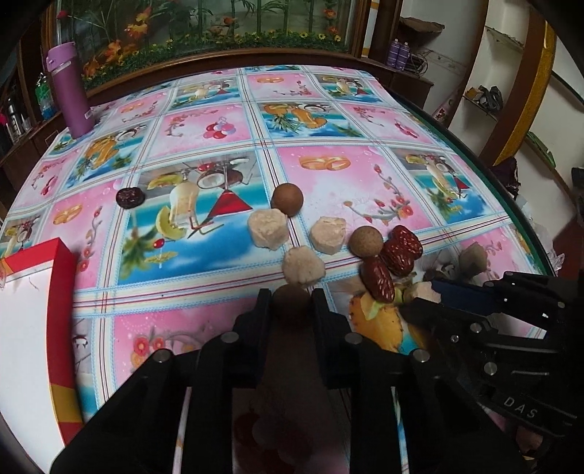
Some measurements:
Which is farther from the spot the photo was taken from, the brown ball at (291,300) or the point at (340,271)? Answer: That would be the point at (340,271).
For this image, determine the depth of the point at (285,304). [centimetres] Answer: Depth: 11.1cm.
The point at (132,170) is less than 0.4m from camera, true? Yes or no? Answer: yes
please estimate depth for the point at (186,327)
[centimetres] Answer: Maybe 11.4cm.
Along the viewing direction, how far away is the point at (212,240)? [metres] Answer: About 0.150m.
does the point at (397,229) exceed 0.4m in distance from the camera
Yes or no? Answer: no
